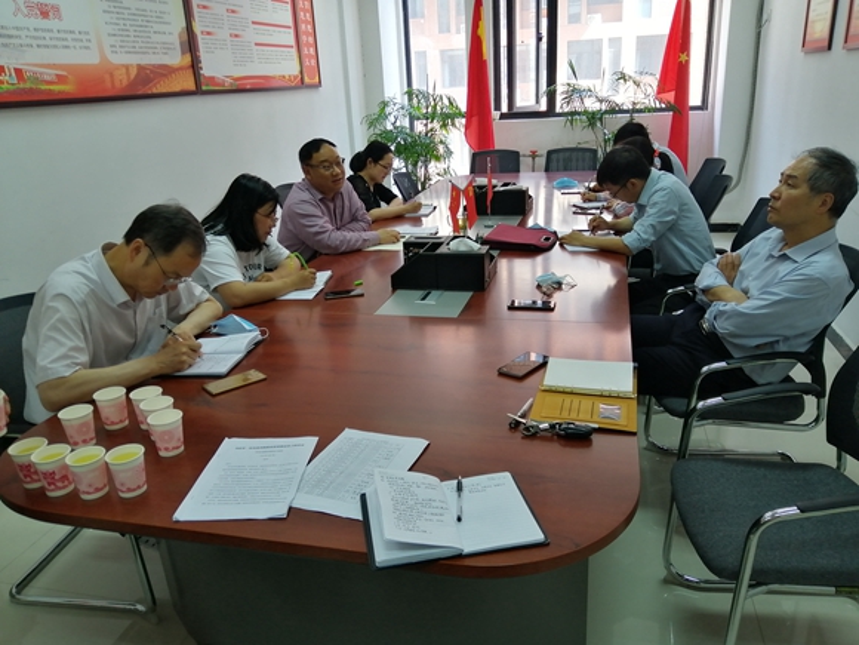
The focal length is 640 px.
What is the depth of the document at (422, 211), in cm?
397.9
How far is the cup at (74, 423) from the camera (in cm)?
147.5
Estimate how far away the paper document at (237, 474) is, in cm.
133.5
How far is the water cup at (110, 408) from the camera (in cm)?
154.8
